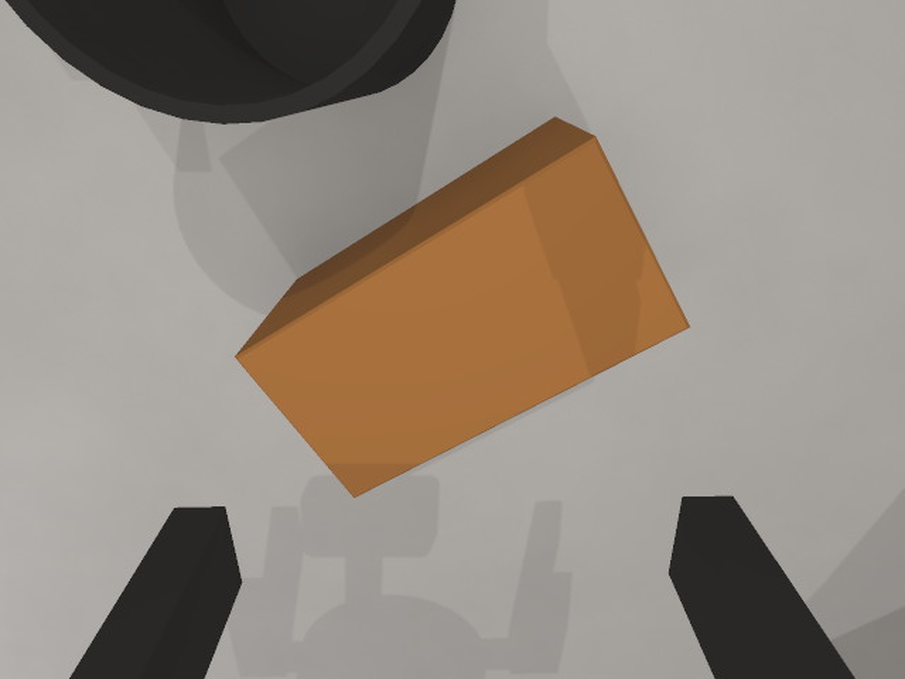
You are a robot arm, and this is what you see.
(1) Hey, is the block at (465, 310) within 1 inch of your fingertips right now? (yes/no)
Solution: No.
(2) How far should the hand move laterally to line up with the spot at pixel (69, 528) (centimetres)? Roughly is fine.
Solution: That's 18 centimetres left.
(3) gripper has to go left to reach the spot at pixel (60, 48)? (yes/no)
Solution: Yes.
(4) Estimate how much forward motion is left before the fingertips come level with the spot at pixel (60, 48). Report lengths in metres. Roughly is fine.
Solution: Roughly 0.01 metres.
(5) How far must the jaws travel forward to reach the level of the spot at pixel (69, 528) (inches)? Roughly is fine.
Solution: Around 5 inches to go.
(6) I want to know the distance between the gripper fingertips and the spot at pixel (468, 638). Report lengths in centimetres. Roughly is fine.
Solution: My estimate: 20 centimetres.
